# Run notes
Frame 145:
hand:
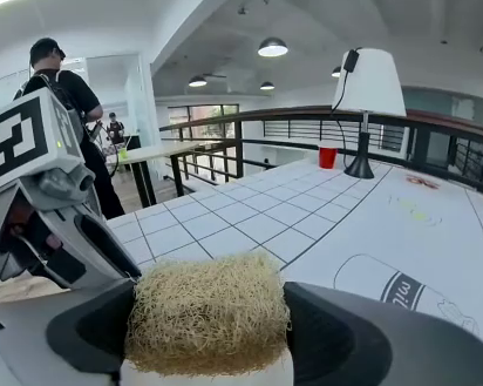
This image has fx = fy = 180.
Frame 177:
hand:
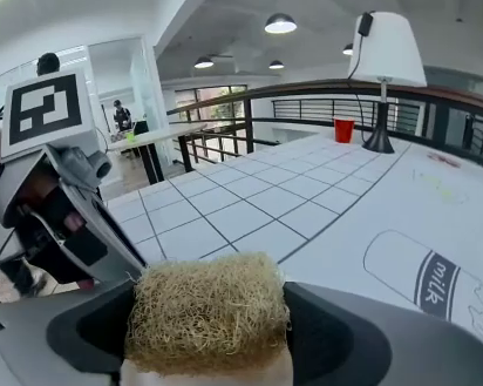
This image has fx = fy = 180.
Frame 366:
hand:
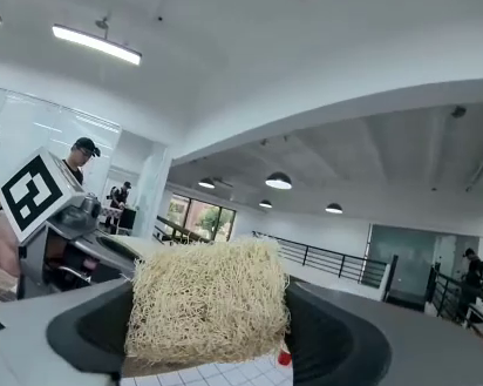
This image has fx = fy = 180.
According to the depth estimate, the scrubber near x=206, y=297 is 70 mm from the camera.
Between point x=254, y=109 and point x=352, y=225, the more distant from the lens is point x=352, y=225.
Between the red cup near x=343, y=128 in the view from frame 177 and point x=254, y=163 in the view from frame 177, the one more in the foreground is point x=254, y=163 in the view from frame 177.
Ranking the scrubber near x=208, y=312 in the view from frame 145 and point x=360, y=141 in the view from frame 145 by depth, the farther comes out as point x=360, y=141 in the view from frame 145.
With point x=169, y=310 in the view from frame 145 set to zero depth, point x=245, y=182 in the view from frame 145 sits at 426 mm.
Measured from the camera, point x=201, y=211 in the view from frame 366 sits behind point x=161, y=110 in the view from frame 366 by 2550 mm.
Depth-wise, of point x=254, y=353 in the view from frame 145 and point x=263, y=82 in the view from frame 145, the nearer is point x=254, y=353 in the view from frame 145.
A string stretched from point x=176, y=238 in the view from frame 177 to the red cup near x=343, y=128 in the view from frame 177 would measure 549 mm.
